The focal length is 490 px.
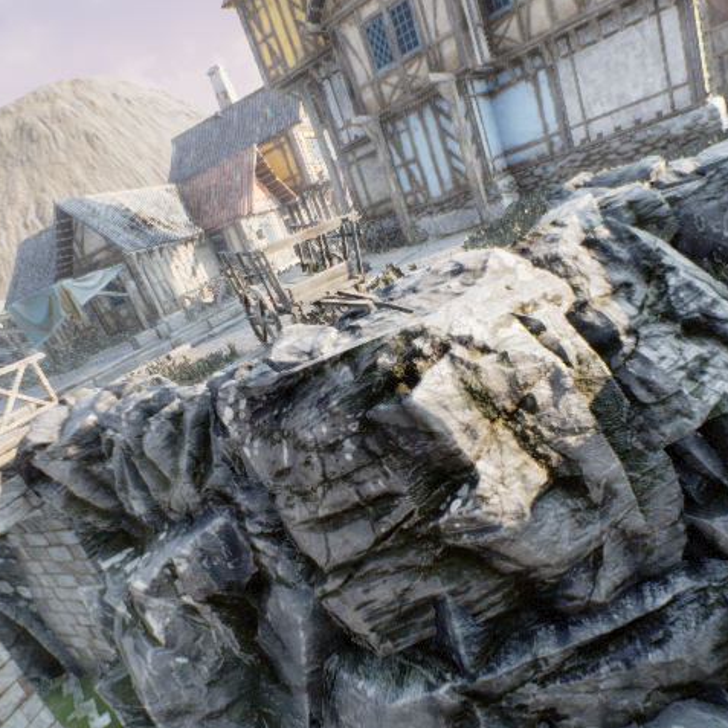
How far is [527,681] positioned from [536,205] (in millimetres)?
8277

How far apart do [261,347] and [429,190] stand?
931 centimetres

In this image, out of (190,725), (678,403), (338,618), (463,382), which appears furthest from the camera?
(190,725)

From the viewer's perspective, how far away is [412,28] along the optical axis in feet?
44.2

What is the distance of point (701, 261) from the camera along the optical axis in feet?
27.8

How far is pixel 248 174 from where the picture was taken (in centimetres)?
2391

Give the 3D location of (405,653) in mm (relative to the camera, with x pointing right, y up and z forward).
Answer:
(554, -4025, 6830)

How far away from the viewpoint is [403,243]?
1674 centimetres

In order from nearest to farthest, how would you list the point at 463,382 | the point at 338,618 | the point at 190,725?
the point at 463,382, the point at 338,618, the point at 190,725

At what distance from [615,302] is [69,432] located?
880cm

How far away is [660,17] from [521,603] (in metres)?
13.7

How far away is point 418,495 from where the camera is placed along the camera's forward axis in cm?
601

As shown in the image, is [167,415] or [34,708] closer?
[167,415]

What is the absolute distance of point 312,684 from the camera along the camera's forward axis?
704 cm

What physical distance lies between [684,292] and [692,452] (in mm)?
2196

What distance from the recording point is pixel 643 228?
28.8 feet

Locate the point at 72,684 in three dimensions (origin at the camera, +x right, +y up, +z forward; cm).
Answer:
(-718, -787, 1169)

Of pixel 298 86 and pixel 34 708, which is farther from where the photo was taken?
pixel 298 86

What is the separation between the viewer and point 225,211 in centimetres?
2391

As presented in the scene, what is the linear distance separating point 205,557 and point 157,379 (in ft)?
10.1

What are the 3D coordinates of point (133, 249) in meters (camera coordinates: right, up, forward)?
(-9.67, 4.78, 19.95)

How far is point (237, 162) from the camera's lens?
24.5 m

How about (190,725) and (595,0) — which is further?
(595,0)
